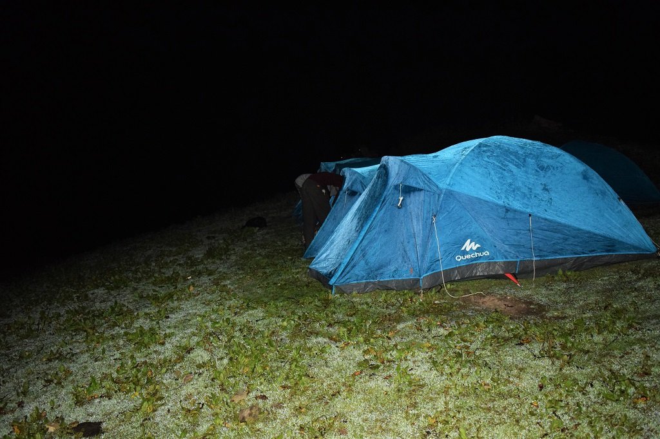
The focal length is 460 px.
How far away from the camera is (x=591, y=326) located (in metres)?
6.02

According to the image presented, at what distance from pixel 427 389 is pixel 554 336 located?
6.49ft

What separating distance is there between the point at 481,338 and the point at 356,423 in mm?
2256

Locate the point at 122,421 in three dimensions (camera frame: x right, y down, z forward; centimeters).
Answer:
(-233, 228, 520)

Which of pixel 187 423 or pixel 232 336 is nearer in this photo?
pixel 187 423

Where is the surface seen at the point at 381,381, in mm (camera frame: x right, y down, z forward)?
(590, 1867, 5336)

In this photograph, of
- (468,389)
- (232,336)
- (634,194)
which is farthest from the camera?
(634,194)

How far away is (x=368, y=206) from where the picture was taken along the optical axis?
833cm

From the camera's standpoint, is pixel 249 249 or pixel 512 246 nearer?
pixel 512 246

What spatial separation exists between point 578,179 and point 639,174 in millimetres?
5835

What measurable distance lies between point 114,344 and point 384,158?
5.51 meters

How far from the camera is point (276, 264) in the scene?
35.0 feet

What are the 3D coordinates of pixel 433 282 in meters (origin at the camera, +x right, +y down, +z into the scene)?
(1.71, 1.04, 7.65)

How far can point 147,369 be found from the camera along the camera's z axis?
6289 millimetres

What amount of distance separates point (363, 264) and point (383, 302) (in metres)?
0.71

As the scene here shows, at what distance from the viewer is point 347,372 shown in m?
5.61

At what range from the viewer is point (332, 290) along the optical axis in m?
7.91

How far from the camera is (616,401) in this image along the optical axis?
450 centimetres

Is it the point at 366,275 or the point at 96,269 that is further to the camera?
the point at 96,269

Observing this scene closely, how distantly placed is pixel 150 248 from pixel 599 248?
12.3 metres

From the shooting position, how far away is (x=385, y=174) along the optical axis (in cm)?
830

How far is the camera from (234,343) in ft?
21.6

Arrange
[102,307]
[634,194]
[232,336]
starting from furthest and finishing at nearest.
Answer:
[634,194] → [102,307] → [232,336]
